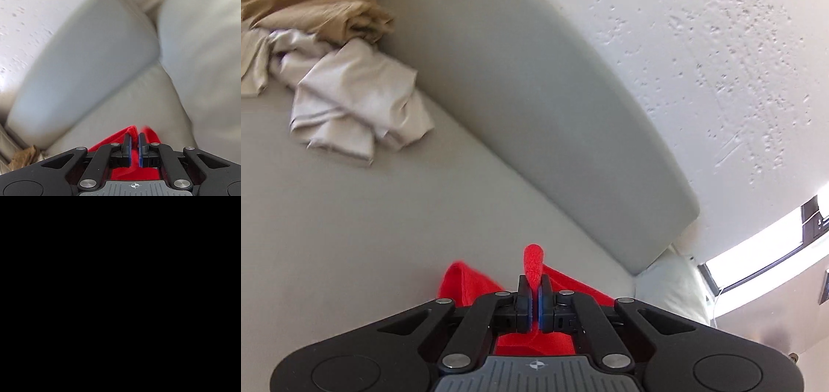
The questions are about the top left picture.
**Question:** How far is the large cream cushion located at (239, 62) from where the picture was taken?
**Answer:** Close to 184 mm.

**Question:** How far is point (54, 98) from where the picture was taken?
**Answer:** Close to 582 mm.

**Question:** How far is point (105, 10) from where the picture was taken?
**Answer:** Close to 392 mm.

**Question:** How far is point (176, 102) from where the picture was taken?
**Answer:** Close to 331 mm.

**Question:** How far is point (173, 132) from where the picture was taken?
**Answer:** Close to 301 mm.

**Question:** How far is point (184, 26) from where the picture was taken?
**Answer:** Close to 316 mm.

